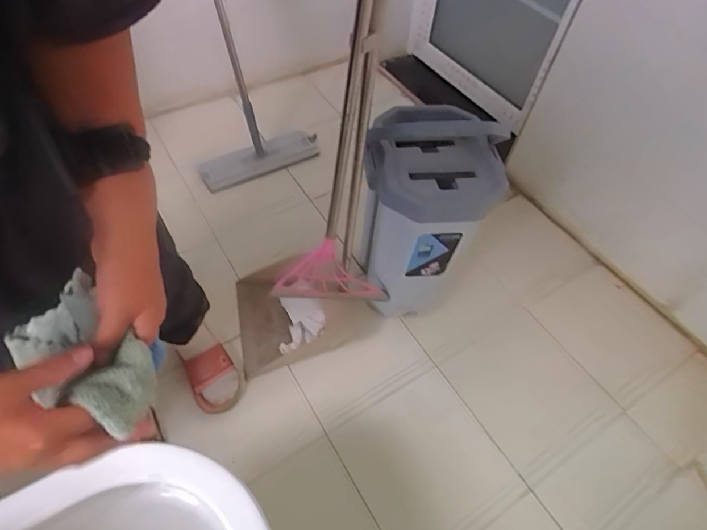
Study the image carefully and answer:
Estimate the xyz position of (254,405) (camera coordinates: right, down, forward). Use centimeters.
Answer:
(-22.2, 31.3, 97.2)

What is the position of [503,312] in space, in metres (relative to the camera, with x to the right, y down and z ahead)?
(0.394, 0.123, 1.178)

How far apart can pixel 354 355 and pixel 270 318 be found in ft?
0.72

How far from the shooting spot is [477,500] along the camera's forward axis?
92.0 centimetres

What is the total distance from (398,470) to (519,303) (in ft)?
1.69

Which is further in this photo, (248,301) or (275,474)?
(248,301)

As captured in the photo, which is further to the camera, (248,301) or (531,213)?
(531,213)

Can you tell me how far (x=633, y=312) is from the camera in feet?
3.73

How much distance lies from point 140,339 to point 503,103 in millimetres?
1371

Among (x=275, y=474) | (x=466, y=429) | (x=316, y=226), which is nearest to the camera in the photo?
(x=275, y=474)

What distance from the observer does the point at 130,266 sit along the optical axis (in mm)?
347

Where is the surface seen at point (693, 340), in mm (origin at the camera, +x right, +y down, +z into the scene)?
(833, 184, 1123)

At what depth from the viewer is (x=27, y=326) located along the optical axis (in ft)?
1.26

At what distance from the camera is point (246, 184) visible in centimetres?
132.4

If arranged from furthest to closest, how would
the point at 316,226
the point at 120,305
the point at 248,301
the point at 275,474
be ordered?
the point at 316,226
the point at 248,301
the point at 275,474
the point at 120,305

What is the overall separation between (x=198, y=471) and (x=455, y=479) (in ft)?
2.00

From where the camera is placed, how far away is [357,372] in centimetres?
104.2

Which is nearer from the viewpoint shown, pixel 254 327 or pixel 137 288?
pixel 137 288

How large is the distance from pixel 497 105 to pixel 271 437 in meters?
1.19

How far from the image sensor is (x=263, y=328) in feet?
3.42

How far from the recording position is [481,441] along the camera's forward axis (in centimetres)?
97.0

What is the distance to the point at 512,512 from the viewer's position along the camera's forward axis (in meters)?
0.91

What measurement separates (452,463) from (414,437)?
92 mm
